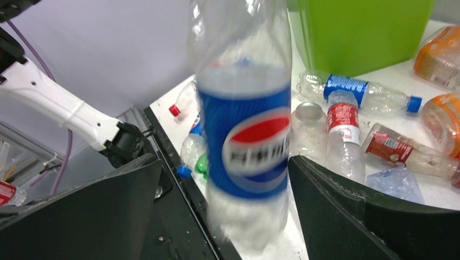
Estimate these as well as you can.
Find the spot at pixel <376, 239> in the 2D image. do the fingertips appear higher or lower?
higher

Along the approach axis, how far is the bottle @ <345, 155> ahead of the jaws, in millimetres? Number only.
132

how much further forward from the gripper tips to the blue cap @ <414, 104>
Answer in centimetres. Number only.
22.6

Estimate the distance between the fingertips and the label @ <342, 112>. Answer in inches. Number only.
13.5

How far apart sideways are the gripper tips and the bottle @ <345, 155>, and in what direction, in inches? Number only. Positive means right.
+7.7

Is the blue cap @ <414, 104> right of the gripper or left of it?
right

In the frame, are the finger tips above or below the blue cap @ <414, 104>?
below

